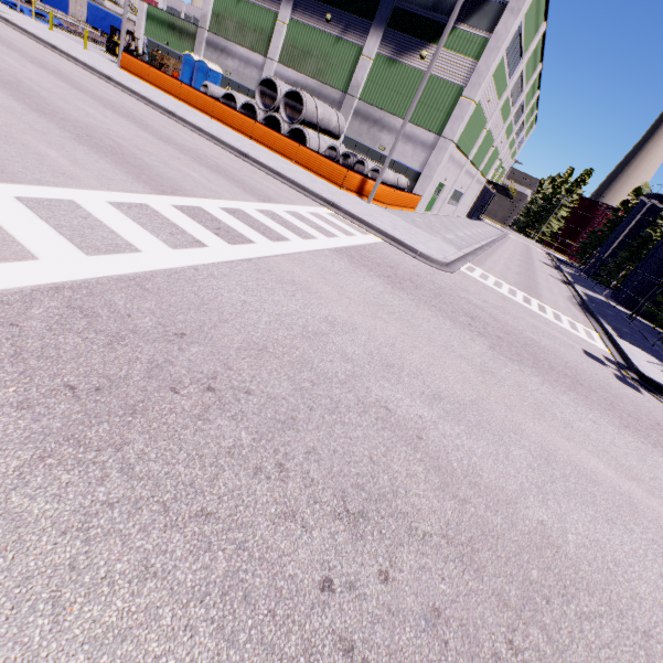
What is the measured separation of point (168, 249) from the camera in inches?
235

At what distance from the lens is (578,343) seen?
12.8 m

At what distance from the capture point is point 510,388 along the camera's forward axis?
23.0 ft

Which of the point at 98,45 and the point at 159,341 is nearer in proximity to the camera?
the point at 159,341

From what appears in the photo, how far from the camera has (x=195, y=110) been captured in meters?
21.9

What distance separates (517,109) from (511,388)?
4253cm

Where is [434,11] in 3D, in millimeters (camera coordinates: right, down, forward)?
(6630, -20703, 22824)

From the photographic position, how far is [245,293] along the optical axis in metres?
5.80

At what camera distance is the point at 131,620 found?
2051 mm

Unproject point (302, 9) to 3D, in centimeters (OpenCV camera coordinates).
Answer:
(-216, -2415, 2643)

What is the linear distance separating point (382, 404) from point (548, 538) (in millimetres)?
2365

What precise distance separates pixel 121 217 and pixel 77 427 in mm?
4717

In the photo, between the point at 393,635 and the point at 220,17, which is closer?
the point at 393,635

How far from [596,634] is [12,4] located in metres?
50.5

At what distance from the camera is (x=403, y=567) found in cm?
300

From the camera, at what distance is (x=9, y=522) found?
2189 millimetres

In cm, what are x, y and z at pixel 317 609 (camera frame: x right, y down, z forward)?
(-10, 195, 248)

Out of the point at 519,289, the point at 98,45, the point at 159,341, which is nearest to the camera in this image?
the point at 159,341

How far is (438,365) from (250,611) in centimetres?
506

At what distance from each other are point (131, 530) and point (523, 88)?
44.0 m

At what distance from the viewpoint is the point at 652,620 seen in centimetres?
363

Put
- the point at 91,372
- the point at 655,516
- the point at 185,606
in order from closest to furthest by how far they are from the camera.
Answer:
1. the point at 185,606
2. the point at 91,372
3. the point at 655,516

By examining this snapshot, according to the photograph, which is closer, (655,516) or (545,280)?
(655,516)
